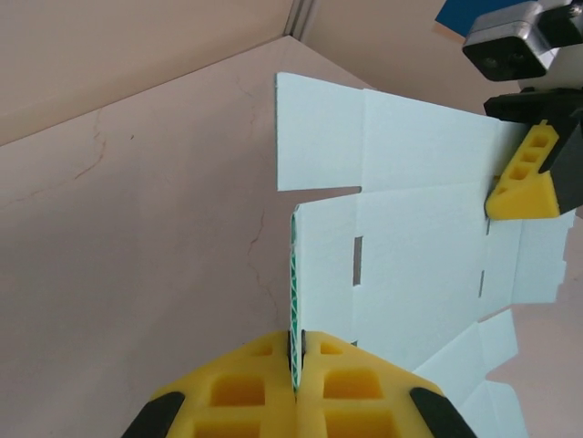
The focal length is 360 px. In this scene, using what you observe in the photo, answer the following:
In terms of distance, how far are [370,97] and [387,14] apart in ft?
2.059

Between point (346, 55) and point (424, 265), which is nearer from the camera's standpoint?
point (424, 265)

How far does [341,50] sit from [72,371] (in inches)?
27.58

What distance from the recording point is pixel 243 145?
43.3 centimetres

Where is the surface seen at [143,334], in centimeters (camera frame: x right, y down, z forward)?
(-10.8, 8.4, 25.9)

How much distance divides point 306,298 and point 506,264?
20.5 centimetres

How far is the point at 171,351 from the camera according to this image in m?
0.258

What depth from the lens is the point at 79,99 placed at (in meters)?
0.371

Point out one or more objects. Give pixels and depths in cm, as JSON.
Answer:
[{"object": "card", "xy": [402, 228], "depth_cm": 16.5}]

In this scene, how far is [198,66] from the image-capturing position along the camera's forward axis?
1.697 feet

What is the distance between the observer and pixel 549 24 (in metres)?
0.201

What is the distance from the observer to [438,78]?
66.5cm

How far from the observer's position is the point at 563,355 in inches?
15.28

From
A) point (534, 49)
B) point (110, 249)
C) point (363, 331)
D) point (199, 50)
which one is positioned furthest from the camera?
point (199, 50)

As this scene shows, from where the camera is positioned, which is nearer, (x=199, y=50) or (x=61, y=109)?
(x=61, y=109)

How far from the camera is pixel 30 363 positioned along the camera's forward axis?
225mm

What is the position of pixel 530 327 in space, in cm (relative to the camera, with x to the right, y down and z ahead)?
(26.9, 12.2, 39.9)

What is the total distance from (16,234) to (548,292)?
0.414 metres
